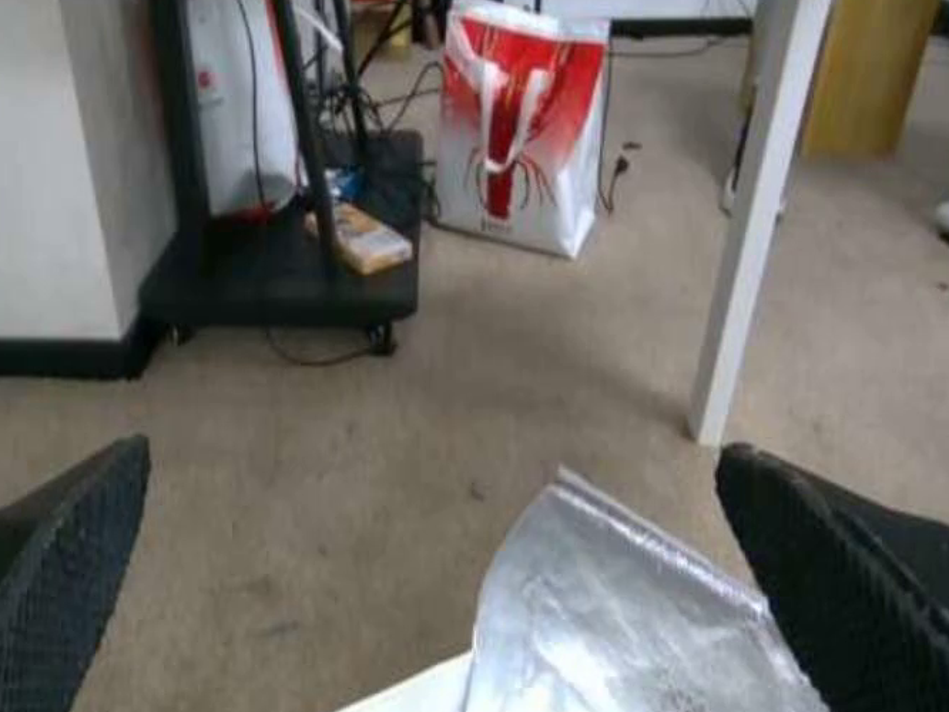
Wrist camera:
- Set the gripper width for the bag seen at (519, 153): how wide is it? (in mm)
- Looks like 280 mm.
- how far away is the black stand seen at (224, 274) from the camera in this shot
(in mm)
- That's 1052 mm.
